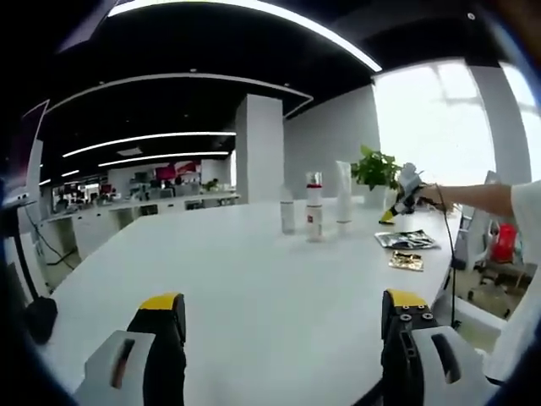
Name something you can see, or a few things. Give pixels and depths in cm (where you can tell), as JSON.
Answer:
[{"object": "tall white tube", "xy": [343, 194], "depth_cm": 42.5}, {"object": "small pale bottle", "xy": [287, 216], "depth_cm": 47.4}, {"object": "potted plant", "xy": [375, 170], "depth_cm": 90.8}, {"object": "red band", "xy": [314, 186]}, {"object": "white table", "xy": [254, 288], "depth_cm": 22.3}]

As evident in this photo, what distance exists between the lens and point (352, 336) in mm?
127

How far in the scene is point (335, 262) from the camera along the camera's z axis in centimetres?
29.1

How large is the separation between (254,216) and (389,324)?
696mm

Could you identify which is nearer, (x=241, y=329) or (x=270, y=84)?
(x=241, y=329)

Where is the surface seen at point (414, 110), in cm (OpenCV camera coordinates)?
(166.5, -126.9, 145.0)

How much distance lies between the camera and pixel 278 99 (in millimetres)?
2867

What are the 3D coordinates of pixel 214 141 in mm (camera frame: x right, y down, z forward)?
(-2003, -2194, 4913)

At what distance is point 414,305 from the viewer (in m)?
0.068

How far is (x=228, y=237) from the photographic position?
18.01 inches

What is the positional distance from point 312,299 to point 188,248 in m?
0.306

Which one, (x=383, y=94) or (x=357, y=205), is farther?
(x=383, y=94)

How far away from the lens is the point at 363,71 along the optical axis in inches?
71.81

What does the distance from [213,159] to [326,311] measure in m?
5.451

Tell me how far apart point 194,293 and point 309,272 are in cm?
17.1

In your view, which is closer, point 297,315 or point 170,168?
point 297,315

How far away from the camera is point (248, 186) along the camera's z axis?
9.335ft

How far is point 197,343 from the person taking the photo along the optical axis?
0.387 ft
